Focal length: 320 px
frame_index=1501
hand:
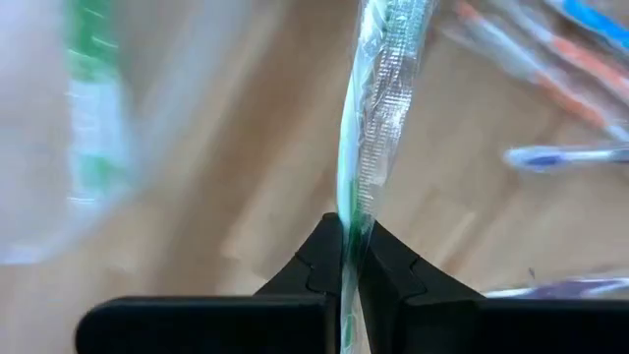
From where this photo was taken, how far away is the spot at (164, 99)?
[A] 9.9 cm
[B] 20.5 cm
B
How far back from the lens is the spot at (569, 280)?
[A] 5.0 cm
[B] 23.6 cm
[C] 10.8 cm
B
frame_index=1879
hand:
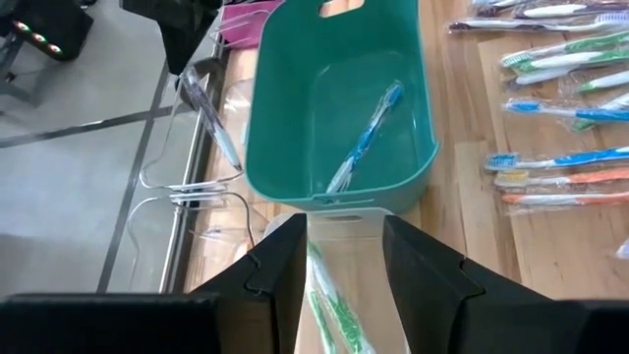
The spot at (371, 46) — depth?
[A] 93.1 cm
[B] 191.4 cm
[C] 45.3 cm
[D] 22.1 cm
C
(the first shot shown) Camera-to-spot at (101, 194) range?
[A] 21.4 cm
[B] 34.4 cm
A
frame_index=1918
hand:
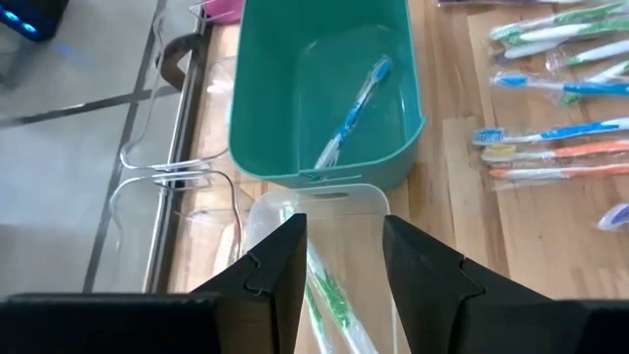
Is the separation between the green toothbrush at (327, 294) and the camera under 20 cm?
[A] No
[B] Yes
A
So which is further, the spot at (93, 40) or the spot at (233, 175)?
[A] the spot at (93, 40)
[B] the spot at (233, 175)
A
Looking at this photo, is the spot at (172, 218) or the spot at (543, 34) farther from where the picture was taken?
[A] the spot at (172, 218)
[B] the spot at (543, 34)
A
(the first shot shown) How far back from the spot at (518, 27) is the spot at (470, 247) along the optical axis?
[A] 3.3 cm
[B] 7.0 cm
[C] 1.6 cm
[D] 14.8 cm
A
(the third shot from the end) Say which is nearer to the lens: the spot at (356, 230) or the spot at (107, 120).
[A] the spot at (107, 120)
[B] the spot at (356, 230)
B
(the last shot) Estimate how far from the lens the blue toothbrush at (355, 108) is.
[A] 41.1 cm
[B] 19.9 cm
A
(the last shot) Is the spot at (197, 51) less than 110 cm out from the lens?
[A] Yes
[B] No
A
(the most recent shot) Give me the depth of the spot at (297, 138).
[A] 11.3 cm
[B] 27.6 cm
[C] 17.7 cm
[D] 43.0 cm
D
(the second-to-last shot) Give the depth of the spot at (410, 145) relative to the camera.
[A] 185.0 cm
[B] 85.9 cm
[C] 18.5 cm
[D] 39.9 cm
D
